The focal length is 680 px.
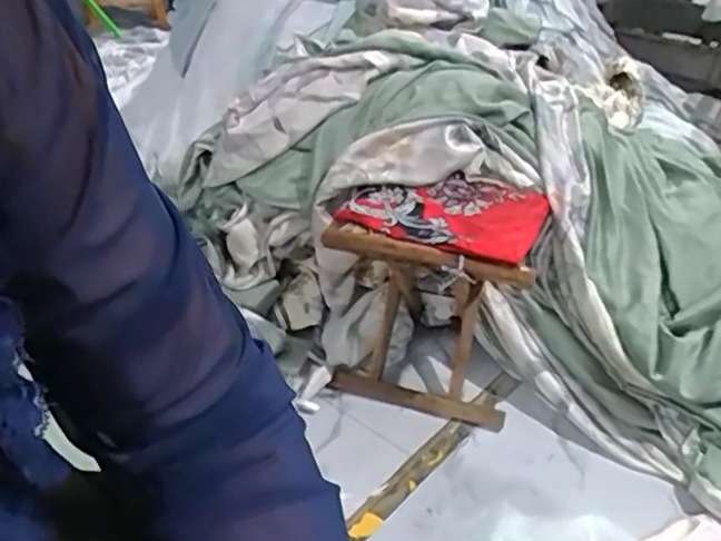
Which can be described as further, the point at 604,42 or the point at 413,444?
the point at 604,42

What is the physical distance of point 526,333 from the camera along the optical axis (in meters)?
1.083

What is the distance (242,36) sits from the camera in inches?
62.69

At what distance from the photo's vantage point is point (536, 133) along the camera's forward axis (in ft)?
3.663

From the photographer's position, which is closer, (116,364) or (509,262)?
(116,364)

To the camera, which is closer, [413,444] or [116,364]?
[116,364]

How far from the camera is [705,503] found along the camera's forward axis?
94.7 centimetres

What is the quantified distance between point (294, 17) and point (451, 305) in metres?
0.762

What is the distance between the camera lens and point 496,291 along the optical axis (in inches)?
43.33

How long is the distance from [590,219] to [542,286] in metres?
0.129

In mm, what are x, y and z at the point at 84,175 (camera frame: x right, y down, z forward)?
(-105, -36, 256)

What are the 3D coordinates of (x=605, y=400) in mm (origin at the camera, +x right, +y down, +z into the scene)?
(382, 202, 1054)

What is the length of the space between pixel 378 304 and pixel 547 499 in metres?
0.410

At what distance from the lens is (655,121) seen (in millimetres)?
1600

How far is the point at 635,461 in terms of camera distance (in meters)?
1.015

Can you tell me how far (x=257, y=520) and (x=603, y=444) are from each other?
0.859m

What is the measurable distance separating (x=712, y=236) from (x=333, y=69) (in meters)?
0.675

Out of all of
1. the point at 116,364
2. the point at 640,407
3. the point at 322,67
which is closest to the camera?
the point at 116,364

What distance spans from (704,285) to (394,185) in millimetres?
510

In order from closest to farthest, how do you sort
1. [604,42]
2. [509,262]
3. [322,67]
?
[509,262], [322,67], [604,42]

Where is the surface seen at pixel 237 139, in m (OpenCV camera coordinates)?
(-0.226, -0.241, 1.245)

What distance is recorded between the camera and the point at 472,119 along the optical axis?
1.118m

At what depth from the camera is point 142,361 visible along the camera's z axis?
28.8cm
